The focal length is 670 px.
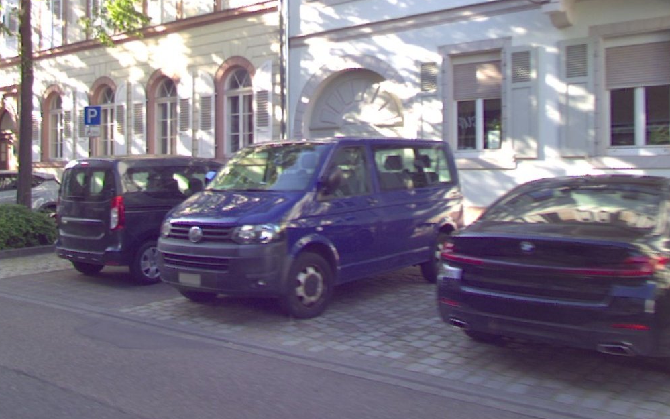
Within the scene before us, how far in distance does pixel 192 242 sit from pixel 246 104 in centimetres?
956

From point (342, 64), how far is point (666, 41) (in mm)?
5888

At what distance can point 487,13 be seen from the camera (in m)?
12.2

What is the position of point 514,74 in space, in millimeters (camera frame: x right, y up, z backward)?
(3095, 2311, -11980)

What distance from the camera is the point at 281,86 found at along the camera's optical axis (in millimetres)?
14845

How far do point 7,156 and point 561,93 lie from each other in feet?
61.5

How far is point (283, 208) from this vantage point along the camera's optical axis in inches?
268

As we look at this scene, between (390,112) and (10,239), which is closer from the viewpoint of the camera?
(10,239)

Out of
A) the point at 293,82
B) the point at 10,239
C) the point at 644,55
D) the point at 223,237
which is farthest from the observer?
the point at 293,82

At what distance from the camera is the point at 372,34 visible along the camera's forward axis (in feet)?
44.3

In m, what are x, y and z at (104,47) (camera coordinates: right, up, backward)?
(-5.66, 3.85, -15.66)

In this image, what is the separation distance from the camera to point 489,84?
12.5m

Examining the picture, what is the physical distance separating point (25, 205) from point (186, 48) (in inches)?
237

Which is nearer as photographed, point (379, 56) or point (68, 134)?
point (379, 56)

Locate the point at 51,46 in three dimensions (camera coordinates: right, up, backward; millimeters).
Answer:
(-9000, 5003, -20151)

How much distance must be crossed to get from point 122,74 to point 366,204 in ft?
42.0

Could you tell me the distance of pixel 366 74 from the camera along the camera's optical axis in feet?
46.0

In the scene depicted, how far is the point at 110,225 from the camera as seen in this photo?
8.82m

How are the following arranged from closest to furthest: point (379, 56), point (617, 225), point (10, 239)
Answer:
point (617, 225) < point (10, 239) < point (379, 56)

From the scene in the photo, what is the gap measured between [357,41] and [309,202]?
7.60 m

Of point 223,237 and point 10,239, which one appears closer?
point 223,237

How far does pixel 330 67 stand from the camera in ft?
46.5

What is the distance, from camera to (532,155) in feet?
38.9
